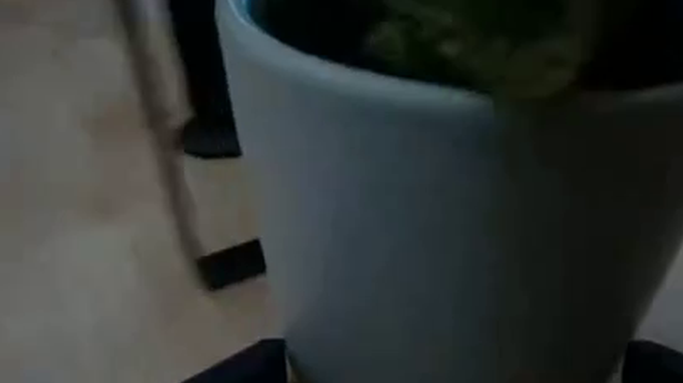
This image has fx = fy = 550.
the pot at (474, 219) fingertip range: 52 mm
